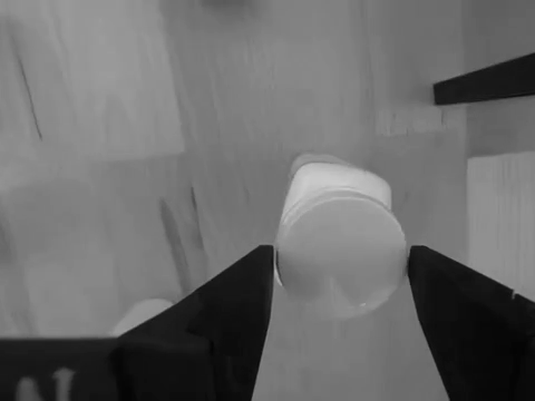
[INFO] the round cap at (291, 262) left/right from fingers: Left: 1.6 centimetres.
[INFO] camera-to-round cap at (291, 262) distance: 9.8 centimetres.
